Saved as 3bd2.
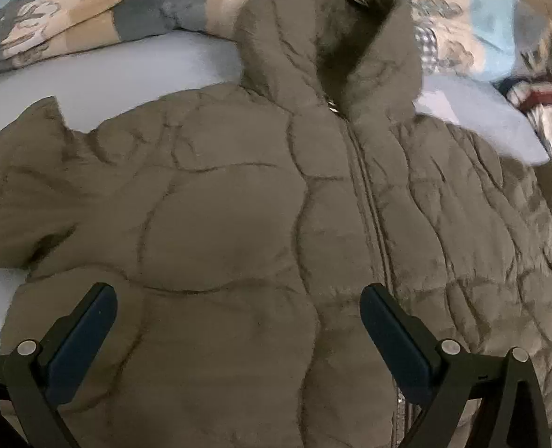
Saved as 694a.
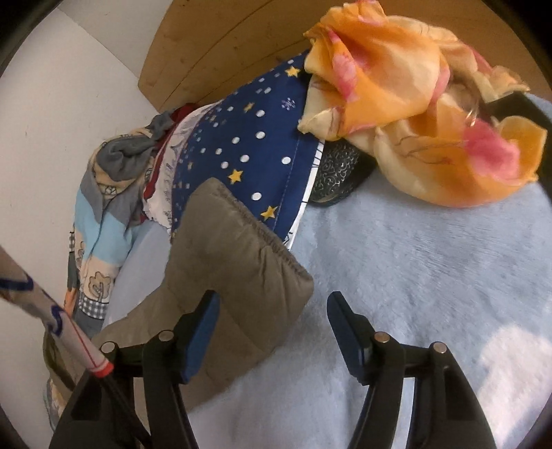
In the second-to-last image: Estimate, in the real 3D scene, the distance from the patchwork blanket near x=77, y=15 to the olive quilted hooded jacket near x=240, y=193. 496 mm
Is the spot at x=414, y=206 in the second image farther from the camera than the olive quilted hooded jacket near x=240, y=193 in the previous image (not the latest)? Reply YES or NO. NO
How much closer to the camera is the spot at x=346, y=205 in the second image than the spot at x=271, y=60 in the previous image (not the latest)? 83 mm
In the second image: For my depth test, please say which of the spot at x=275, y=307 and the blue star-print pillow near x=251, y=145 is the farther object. The blue star-print pillow near x=251, y=145
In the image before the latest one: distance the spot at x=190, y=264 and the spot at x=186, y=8 456 mm
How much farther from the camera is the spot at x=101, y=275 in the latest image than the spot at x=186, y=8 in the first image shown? 59 mm
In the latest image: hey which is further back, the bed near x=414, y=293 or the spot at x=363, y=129 The spot at x=363, y=129
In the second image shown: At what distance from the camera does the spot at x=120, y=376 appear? 51 mm
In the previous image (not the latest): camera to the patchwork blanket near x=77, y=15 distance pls 325 mm
